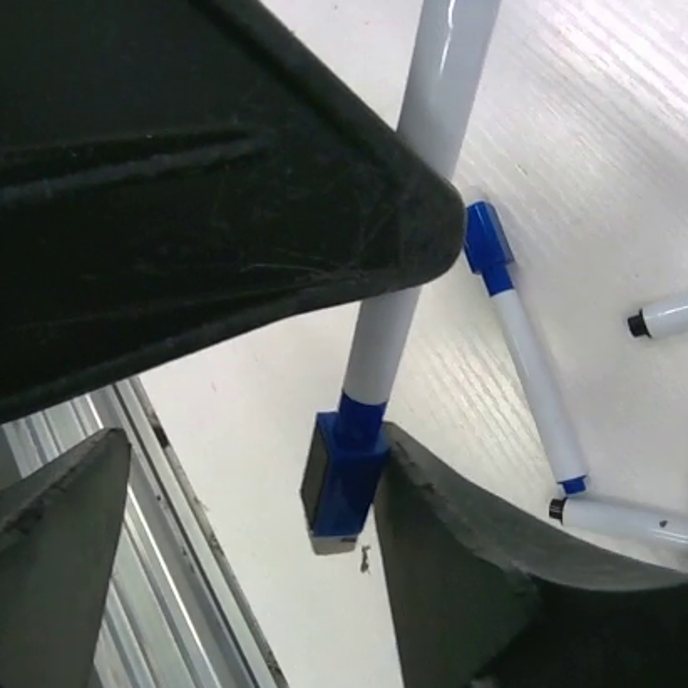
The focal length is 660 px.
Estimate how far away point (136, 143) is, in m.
0.072
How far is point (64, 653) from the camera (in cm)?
10.1
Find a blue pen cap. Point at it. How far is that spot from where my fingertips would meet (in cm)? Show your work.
Where the fingertips would meet: at (247, 438), depth ≈ 14.9 cm
Blue pen cap: at (489, 255), depth ≈ 22.7 cm
Ahead = object depth − fingertip depth = 22.7 − 14.9 = 7.8 cm
Right of the fingertips ≈ 8.0 cm
Down from the fingertips ≈ -5.3 cm
Straight-line distance = √(ahead² + right² + down²) = √(7.8² + 8.0² + (-5.3)²) = 12.4 cm
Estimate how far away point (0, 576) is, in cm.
7.9
